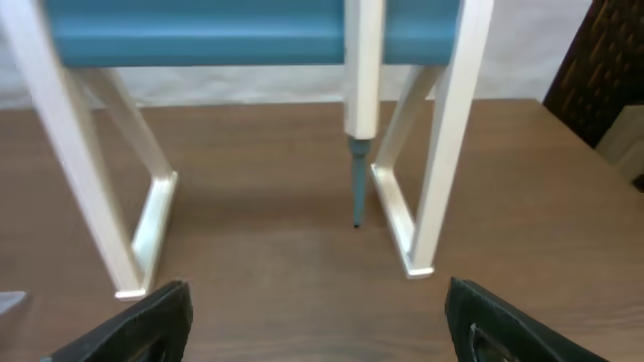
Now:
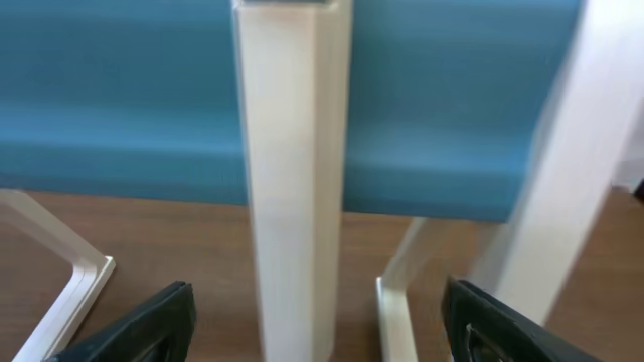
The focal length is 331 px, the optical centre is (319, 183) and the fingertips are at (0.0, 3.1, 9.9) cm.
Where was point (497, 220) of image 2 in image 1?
[444, 64]
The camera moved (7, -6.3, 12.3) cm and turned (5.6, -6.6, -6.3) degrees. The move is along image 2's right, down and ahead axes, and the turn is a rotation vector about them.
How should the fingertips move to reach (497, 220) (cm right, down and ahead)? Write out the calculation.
Same point in image 1: (444, 64)
Lens distortion: small
With the camera's turn undone = (444, 64) rotated by (-5.6, 6.6, 6.3) degrees = (496, 111)
Disparity in y = 111 - 220 = -109 px
Pixels from centre = 111 - 183 = -72 px
Depth = (focal length · move down - pixels from centre · move ahead) / disparity = (331 · (-6.3) - (-72) · 12.3) / (-109) = (-2085.3 - (-885.6)) / (-109) = -1199.7 / (-109) = 11.0 cm
Right of the camera = (x - centre x) · depth / focal length = (497 - 319) · 11.0 / 331 = 5.9 cm
Down from the camera = (y - centre y) · depth / focal length = (220 - 183) · 11.0 / 331 = 1.2 cm
Offset = (right, down, depth) - fingertips = (5.9, 1.2, 11.0) - (0.0, 3.1, 9.9) = (5.9, -1.9, 1.1) cm
Between the fingers? no
